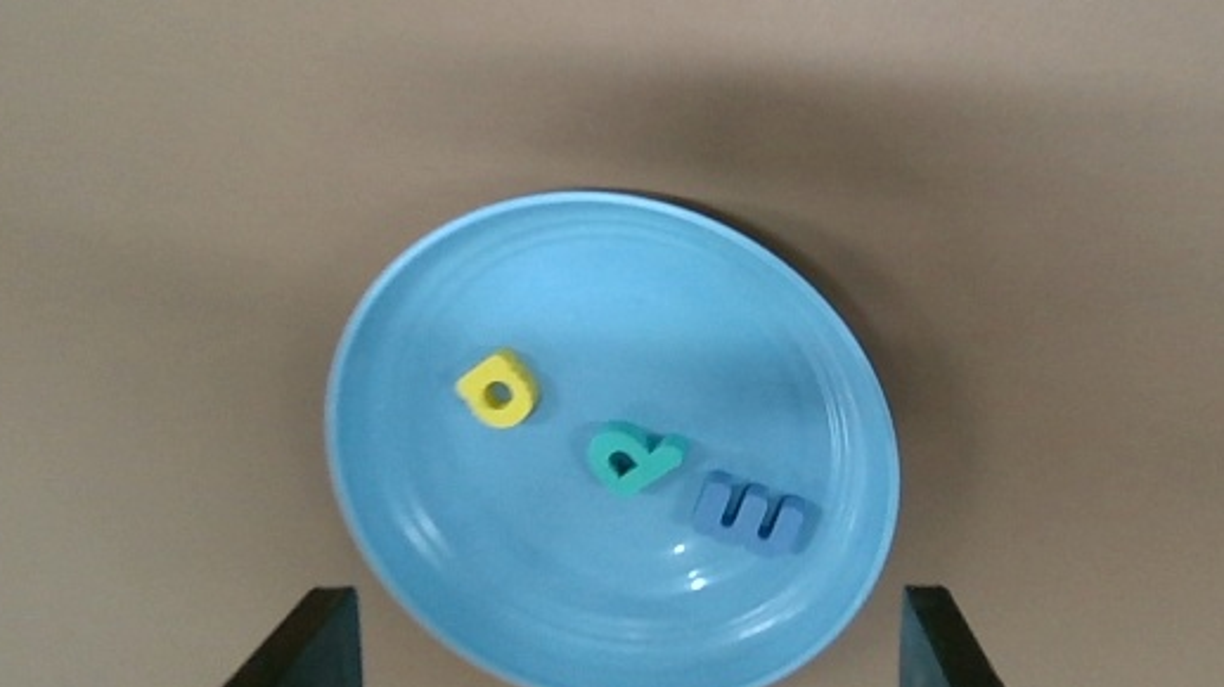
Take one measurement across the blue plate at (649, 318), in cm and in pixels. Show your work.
Real span ≈ 19.4 cm
Edges: (330, 451), (896, 451)
Apparent span = 896 - 330 = 566 px
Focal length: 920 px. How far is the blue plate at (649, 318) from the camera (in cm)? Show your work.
Distance from the camera = focal length · real span / apparent span = 920 · 19.4 / 566 = 31.5 cm
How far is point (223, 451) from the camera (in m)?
0.36
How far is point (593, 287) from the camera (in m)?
0.31
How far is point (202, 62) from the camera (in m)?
0.31
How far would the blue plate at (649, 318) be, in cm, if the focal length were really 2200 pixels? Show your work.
Distance from the camera = focal length · real span / apparent span = 2200 · 19.4 / 566 = 75.4 cm
